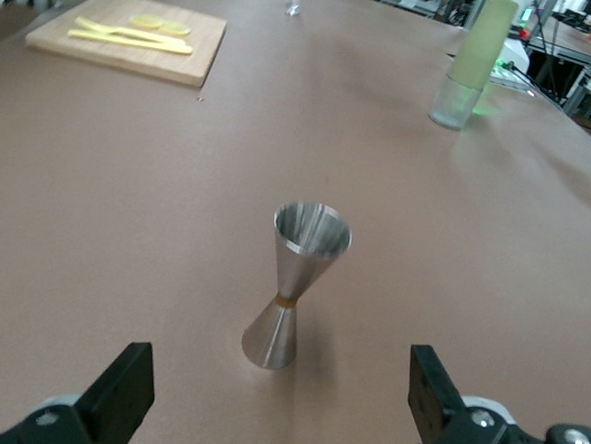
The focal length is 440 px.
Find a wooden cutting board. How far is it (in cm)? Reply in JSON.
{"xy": [111, 8], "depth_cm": 76.6}
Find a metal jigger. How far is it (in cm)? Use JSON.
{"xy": [312, 236], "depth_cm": 26.7}
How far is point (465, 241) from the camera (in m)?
0.507
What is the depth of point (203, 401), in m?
0.272
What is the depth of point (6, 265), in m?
0.311
